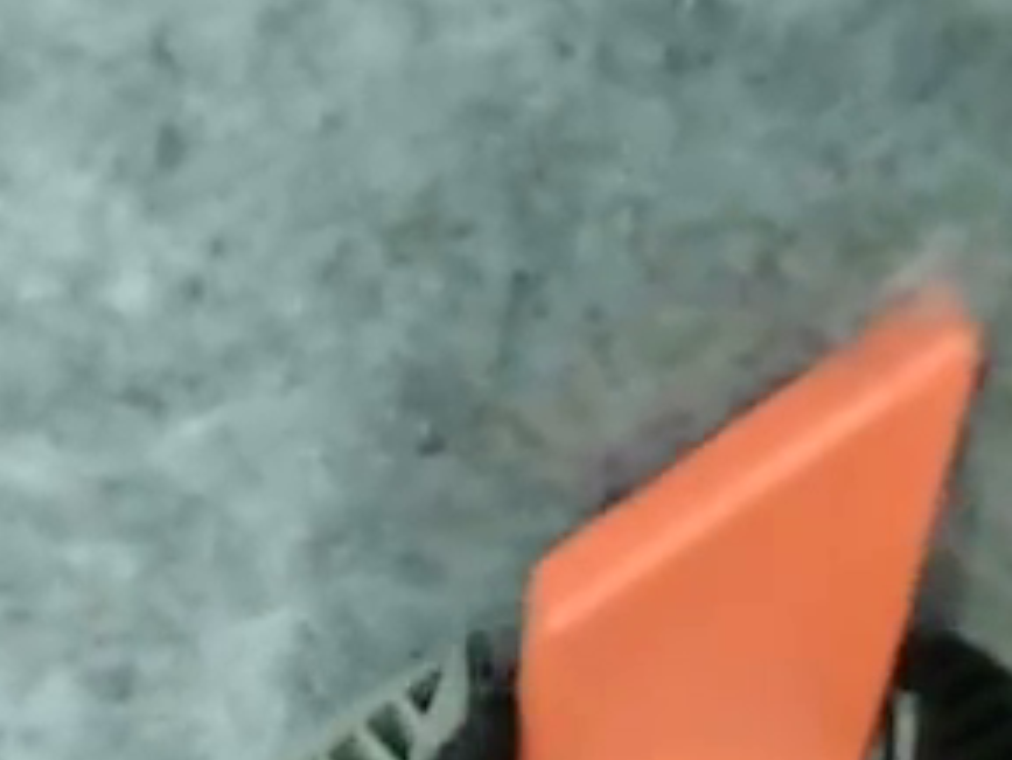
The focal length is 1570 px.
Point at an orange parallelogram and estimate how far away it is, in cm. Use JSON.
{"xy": [733, 576], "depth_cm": 10.6}
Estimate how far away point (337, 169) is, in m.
0.098
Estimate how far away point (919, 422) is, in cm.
10.0
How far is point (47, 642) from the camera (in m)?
0.114
